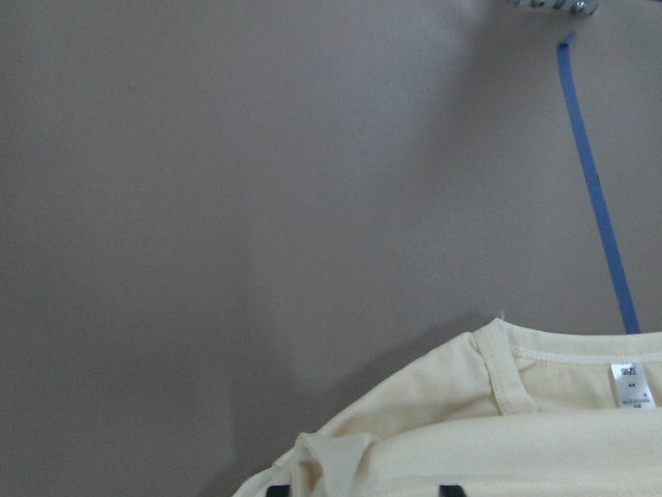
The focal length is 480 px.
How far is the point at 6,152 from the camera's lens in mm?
238

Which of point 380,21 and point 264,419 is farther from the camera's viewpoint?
point 380,21

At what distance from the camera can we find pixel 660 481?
0.784ft

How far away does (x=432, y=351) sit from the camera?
24.3cm

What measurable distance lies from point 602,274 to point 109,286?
0.27m

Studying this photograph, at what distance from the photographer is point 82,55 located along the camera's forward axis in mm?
264

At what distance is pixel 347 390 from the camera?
0.23m

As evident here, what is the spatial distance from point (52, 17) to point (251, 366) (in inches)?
8.83

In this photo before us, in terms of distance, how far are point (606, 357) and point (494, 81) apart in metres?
0.18

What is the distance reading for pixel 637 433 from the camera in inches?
9.75

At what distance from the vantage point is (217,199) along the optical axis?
25.1cm

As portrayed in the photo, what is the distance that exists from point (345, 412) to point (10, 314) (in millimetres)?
157

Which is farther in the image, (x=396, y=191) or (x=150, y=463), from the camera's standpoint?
(x=396, y=191)

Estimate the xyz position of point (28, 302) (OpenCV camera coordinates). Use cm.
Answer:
(-13.7, 2.3, 21.7)

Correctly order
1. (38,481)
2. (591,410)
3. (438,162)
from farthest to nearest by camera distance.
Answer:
1. (438,162)
2. (591,410)
3. (38,481)

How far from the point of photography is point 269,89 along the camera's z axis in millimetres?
280

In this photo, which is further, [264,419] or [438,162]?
[438,162]

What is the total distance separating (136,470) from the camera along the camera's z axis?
0.665 ft

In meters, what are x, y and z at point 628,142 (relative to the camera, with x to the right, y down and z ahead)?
(0.199, -0.073, 0.321)

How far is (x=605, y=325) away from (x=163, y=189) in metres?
0.25

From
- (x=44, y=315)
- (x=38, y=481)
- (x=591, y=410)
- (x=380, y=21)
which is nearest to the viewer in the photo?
(x=38, y=481)

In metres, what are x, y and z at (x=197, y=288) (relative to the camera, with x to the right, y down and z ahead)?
(-0.065, 0.018, 0.233)

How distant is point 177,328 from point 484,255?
16.8 centimetres
